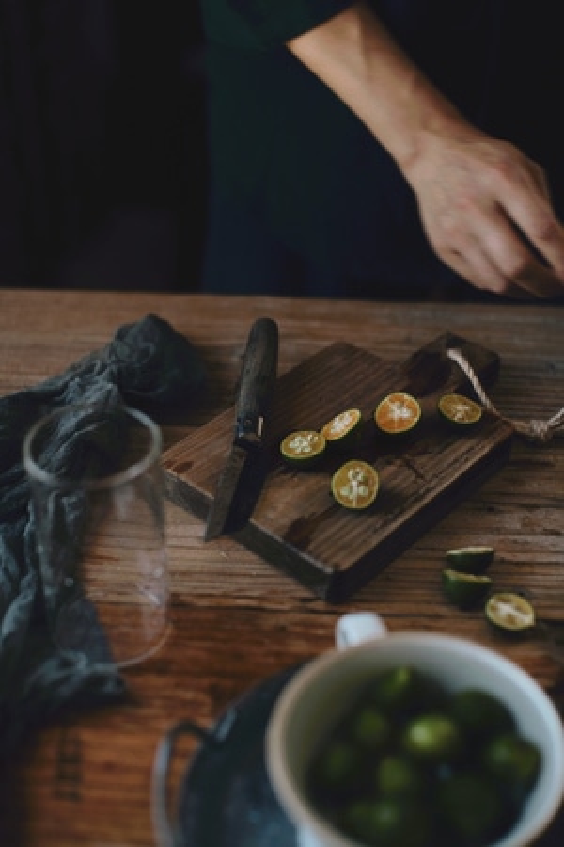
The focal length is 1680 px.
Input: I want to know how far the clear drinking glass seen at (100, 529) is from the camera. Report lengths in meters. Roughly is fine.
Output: Looks like 1.01 m.
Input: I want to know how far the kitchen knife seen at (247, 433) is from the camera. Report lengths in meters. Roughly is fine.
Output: Looks like 1.03 m.
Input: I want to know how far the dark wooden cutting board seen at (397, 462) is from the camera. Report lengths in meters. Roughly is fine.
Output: Looks like 1.04 m.
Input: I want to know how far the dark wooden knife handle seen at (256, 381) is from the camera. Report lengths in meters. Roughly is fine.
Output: Looks like 1.08 m.
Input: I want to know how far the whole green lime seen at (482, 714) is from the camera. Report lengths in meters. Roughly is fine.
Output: Looks like 0.81 m.
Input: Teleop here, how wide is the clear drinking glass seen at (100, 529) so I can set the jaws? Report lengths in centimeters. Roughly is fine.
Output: It's about 7 cm across.
